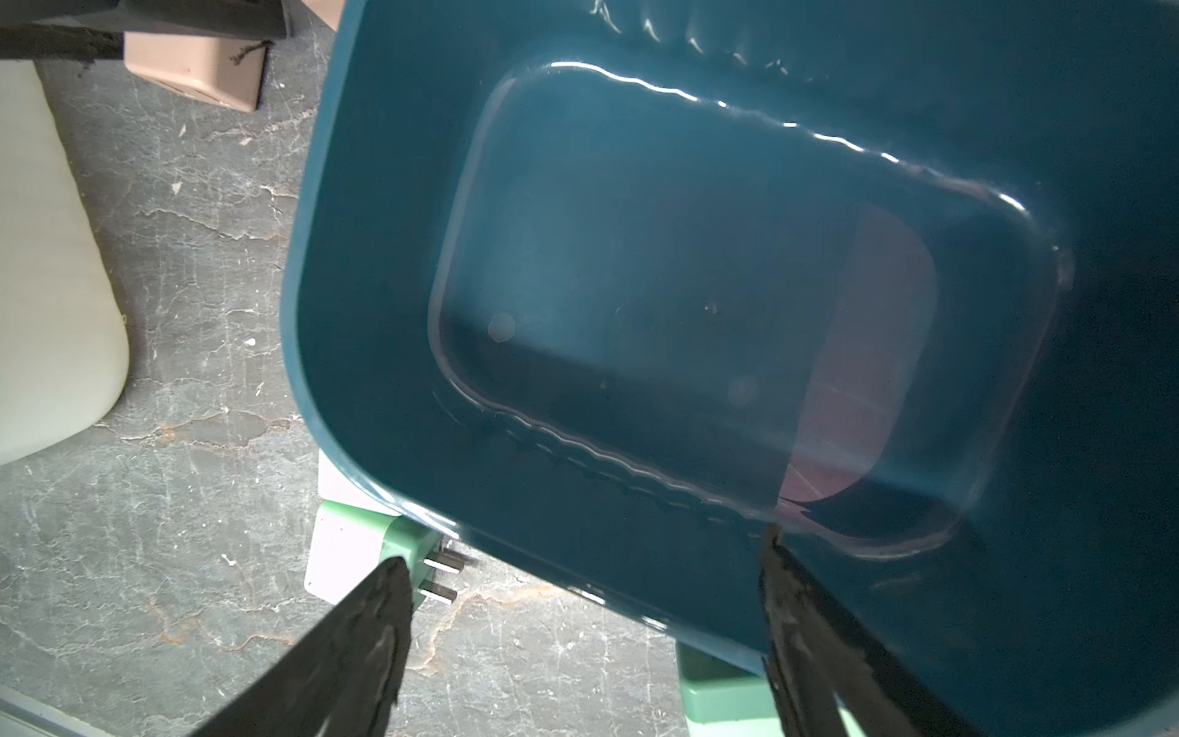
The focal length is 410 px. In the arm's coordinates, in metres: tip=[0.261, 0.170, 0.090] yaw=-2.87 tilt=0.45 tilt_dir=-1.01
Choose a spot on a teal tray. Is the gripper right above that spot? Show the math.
Teal tray: pixel (703, 288)
Where the gripper would land: (594, 550)
Error right in the image ~ 0.037 m
Error up in the image ~ 0.076 m
Image right, in the arm's axes = (cos(yaw), sin(yaw)) = (cos(-2.87), sin(-2.87)) = (-0.963, -0.268)
Image up, in the arm's axes = (-sin(yaw), cos(yaw)) = (0.268, -0.963)
Move = error right * image right + error up * image up = 0.037 * (-0.963, -0.268) + 0.076 * (0.268, -0.963) = (-0.015, -0.083) m
New position = tip + move = (0.261, 0.170) + (-0.015, -0.083) = (0.246, 0.087) m
Length of the move = sqrt((-0.015)**2 + (-0.083)**2) = 0.084 m
Lined up (within 0.02 m)? 0.084 >= 0.02, so no
